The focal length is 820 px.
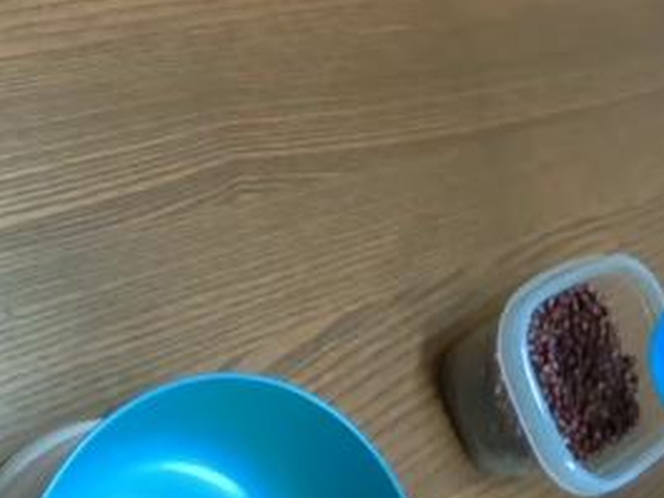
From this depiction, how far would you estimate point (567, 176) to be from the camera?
66.3 centimetres

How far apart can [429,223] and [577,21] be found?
313 mm

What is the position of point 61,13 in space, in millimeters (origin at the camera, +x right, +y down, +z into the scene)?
(-141, -123, 414)

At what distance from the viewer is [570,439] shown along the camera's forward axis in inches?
19.05

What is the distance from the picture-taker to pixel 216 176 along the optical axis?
0.445 meters

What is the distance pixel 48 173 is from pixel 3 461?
13.8 centimetres

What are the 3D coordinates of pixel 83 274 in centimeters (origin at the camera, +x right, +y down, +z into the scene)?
(-11.8, 1.2, 37.5)

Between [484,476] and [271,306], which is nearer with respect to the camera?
[271,306]

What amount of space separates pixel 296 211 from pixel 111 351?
5.86 inches

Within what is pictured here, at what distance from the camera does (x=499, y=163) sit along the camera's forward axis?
2.014 feet

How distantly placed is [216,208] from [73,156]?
8.3 centimetres

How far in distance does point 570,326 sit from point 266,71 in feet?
0.785

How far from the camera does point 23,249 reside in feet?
1.178

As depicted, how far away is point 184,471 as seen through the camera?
325mm

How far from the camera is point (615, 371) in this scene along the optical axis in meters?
0.535

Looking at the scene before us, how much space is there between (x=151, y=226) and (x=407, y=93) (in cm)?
23.6

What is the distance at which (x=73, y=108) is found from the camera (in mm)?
400

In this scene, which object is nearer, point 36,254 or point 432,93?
point 36,254

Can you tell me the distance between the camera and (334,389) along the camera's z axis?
45.0 centimetres

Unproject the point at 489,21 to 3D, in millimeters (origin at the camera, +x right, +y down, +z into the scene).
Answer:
(119, -176, 666)

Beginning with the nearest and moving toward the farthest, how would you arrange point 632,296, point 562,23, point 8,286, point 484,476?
point 8,286 → point 484,476 → point 632,296 → point 562,23

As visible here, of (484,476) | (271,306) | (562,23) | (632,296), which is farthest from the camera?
(562,23)

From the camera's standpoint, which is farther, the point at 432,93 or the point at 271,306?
the point at 432,93
